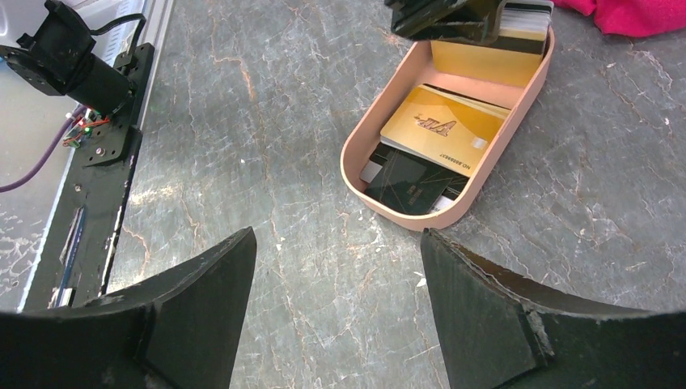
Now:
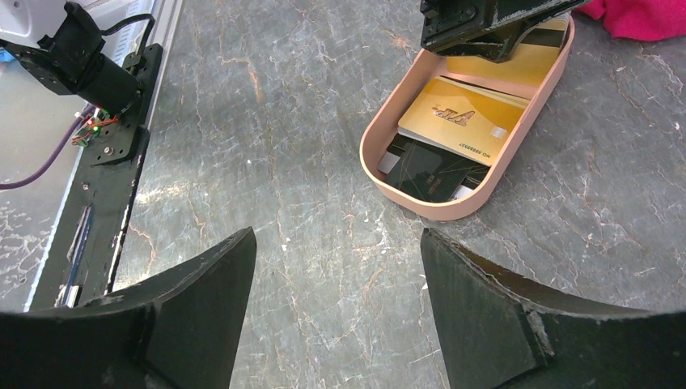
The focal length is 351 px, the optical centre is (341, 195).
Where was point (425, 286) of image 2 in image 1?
[420, 284]
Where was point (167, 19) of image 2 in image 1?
[159, 18]
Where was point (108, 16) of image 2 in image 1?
[98, 16]
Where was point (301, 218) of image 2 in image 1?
[295, 217]
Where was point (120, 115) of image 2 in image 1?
[112, 116]
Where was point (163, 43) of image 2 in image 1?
[155, 42]
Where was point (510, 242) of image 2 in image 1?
[503, 239]
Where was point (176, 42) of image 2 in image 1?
[168, 41]
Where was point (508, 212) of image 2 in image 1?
[501, 209]
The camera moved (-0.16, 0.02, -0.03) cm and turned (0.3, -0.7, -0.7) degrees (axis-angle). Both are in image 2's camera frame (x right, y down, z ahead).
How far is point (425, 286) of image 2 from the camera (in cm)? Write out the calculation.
Same point in image 1: (420, 284)
Lens distortion: small
Corrected for the turn = (420, 284) rotated by (-0.3, 0.7, 0.7) degrees = (424, 287)
Shift in x = 424 - 425 = -1 px, too small to triangulate
Depth ≈ 25.8 cm
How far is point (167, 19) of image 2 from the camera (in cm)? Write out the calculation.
Same point in image 1: (159, 18)
Lens distortion: small
Corrected for the turn = (159, 18) rotated by (-0.3, 0.7, 0.7) degrees = (167, 19)
Shift in x = 167 - 167 = 0 px, too small to triangulate
Depth ≈ 55.8 cm
